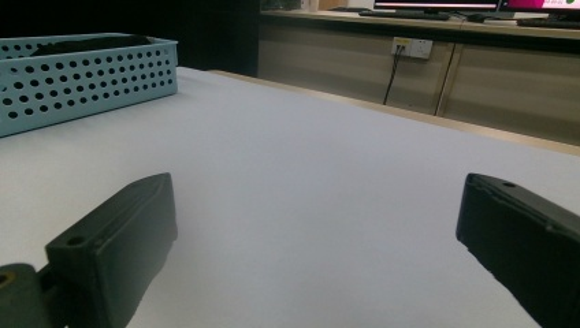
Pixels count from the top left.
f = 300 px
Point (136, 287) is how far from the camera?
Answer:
2.7 inches
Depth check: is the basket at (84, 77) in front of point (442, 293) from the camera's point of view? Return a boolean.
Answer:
False
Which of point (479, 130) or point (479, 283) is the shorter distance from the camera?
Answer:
Point (479, 283)
